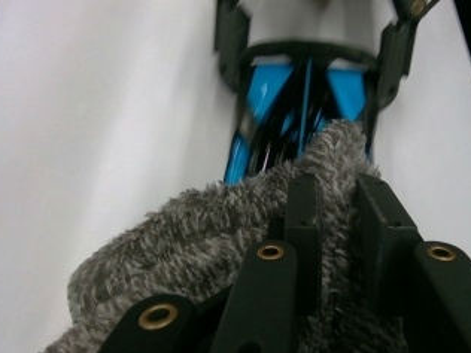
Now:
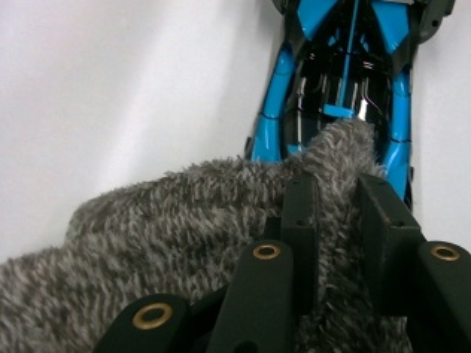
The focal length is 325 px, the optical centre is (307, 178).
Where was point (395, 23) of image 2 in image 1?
[352, 92]
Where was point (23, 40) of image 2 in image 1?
out of view
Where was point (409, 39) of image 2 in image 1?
[367, 109]
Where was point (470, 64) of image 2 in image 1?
[436, 116]
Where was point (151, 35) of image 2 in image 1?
[108, 124]
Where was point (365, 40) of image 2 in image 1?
[321, 118]
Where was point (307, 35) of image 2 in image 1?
[260, 120]
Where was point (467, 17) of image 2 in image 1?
[429, 64]
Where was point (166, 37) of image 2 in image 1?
[123, 125]
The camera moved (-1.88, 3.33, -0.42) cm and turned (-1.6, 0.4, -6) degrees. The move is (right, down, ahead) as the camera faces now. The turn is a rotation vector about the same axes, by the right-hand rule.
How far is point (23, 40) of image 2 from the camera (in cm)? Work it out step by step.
In image 1: out of view, so can't triangulate
Estimated depth ≈ 16.6 cm
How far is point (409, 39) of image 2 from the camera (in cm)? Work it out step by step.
In image 1: (367, 109)
Lens distortion: small
Without the rotation = (367, 109) rotated by (1.6, -0.4, 6) degrees = (372, 106)
Disparity in y = 106 - 39 = 67 px
Pixels from centre = 106 - 178 = -72 px
Depth = (focal length × move down - pixels from centre × move ahead) / disparity = (325 × 3.33 - (-72) × (-0.42)) / 67 = (1082.25 - 30.24) / 67 = 1052.01 / 67 = 15.7 cm
